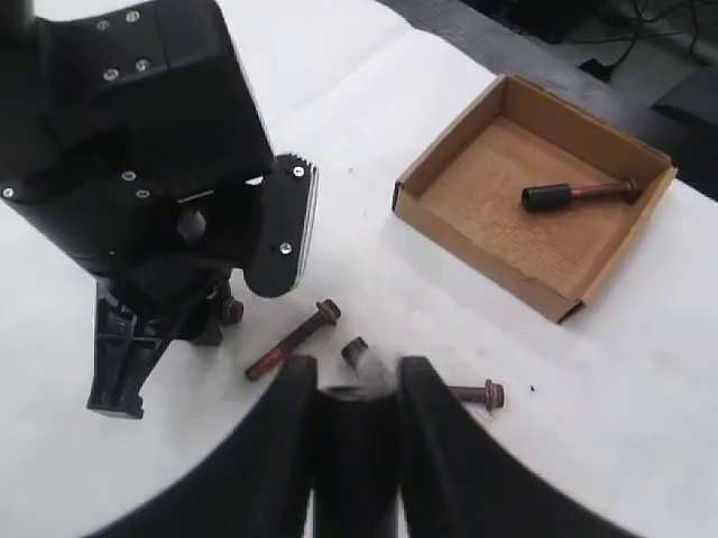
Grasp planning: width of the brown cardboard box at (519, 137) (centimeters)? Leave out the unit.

15.8

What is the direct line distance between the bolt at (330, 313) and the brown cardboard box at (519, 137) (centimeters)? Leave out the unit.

24.2

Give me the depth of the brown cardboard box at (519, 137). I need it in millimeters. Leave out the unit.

485

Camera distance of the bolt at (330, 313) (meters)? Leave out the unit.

0.373

